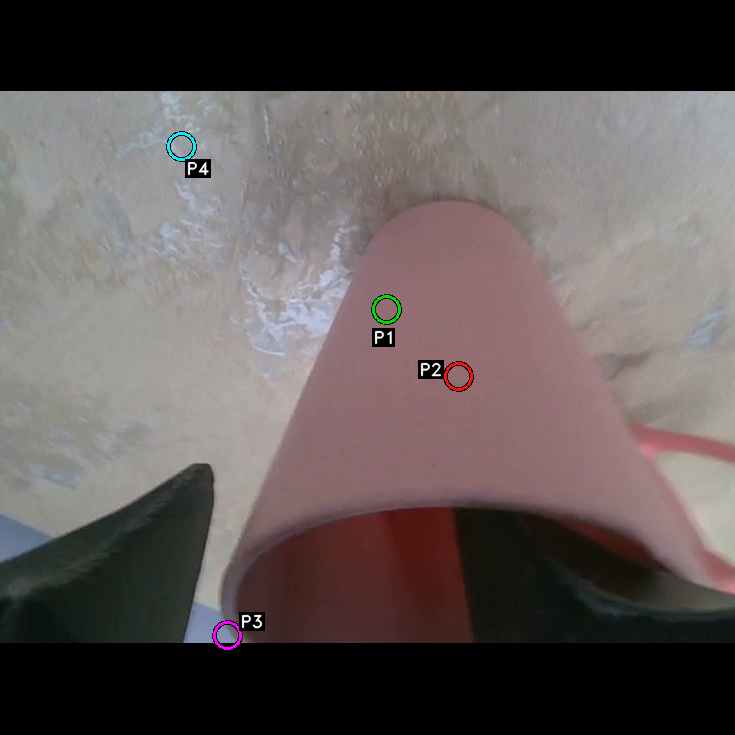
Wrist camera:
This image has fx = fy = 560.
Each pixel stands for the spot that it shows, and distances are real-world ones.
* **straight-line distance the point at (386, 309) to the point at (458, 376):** 35 millimeters
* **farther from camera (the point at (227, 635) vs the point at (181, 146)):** The point at (227, 635)
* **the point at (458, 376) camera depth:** 98 millimeters
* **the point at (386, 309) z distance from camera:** 128 millimeters
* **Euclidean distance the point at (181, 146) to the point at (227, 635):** 343 millimeters
